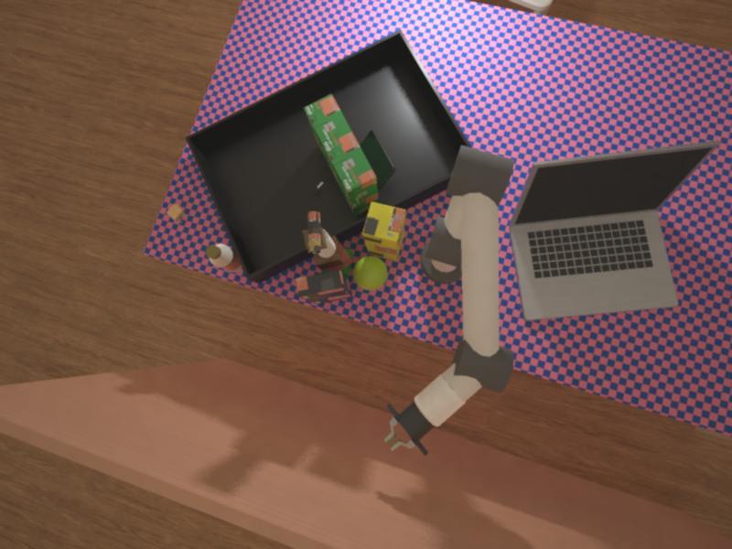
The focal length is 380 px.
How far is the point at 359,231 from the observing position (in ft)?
3.095

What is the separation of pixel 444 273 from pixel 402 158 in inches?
12.45

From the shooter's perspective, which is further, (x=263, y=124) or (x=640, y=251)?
(x=263, y=124)

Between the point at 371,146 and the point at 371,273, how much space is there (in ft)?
1.046

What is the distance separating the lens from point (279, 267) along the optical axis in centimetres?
91.1

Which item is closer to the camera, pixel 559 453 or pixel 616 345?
pixel 616 345

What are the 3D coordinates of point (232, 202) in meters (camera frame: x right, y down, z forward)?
(-0.344, -0.186, 0.992)

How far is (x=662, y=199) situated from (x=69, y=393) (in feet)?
4.410

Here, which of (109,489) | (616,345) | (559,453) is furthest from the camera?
(109,489)

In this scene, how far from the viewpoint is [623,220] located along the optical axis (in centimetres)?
89.6

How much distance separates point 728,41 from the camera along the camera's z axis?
1770mm

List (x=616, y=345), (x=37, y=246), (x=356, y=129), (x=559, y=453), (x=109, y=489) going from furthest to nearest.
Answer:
(x=37, y=246) > (x=109, y=489) > (x=559, y=453) > (x=356, y=129) > (x=616, y=345)

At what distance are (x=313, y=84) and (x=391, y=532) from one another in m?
0.992

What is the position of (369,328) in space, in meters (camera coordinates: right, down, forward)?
(0.014, 0.235, 1.687)

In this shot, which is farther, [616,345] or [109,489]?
[109,489]

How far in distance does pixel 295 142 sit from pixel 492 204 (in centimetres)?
57.7

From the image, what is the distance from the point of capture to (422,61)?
3.339 feet

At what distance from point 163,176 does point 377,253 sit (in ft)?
4.851

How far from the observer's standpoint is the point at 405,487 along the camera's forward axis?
86.0 centimetres

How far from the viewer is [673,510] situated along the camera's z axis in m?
1.464

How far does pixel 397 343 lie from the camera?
166.6 centimetres

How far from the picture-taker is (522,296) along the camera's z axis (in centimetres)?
88.7

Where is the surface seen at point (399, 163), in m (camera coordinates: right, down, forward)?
(0.085, -0.282, 0.973)
